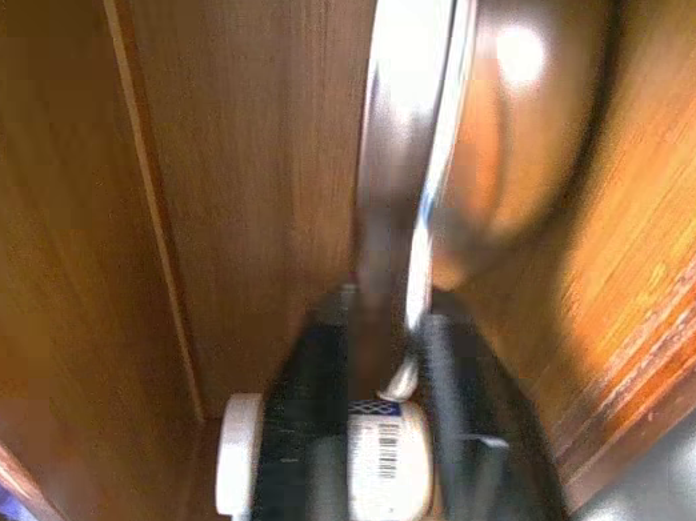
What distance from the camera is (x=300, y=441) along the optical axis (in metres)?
0.075

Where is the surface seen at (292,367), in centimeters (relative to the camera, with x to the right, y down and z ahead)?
(-0.9, 1.8, 8.9)

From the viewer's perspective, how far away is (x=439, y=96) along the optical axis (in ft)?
0.273

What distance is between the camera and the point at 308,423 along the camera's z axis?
78 millimetres

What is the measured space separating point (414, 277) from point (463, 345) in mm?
16

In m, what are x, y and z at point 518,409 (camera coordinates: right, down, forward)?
(0.027, 0.023, 0.082)

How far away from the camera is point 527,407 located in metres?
0.085

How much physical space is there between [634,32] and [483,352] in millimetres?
86

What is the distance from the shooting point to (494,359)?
0.091 m

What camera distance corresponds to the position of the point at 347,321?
9.5cm

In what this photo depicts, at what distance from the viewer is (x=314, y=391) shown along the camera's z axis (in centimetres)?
8.4

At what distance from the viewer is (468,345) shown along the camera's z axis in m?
0.092

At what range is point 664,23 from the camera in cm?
11.5

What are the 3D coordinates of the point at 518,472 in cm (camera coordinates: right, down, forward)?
(2.3, 2.9, 7.0)
